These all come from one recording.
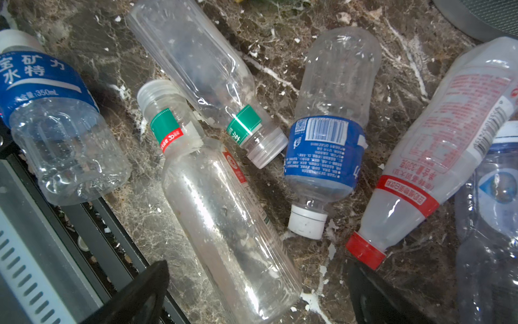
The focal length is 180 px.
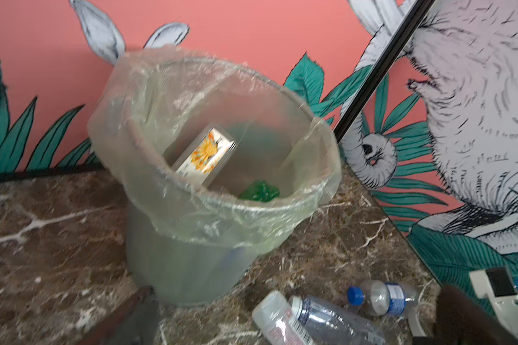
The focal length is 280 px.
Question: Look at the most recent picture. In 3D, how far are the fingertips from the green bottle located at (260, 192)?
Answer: roughly 14.0 inches

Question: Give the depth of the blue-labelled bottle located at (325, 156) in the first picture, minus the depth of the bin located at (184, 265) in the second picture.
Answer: -8.8 inches

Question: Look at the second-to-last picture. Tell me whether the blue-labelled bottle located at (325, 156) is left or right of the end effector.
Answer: right

